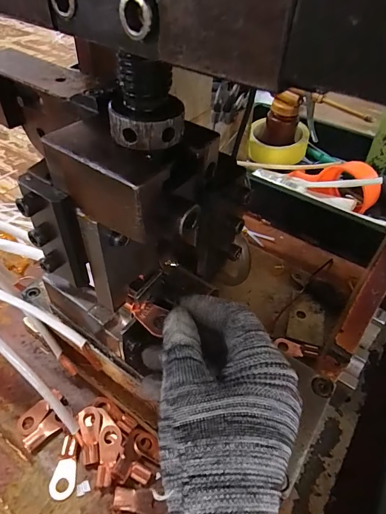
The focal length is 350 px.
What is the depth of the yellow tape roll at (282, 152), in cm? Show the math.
Edge pixels: (248, 142), (308, 142)
Physical size ≈ 9.5 cm
Size in pixels = 308 - 248 = 60 px
Distance = focal length × physical size / size in pixels = 350 × 9.5 / 60 = 55.4 cm
